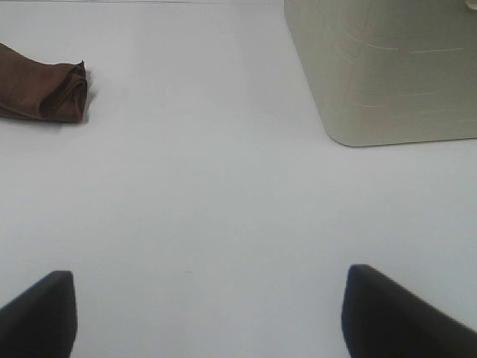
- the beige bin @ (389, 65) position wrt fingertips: Right by 16.6 centimetres; up by 4.0 centimetres; forward by 28.3 centimetres.
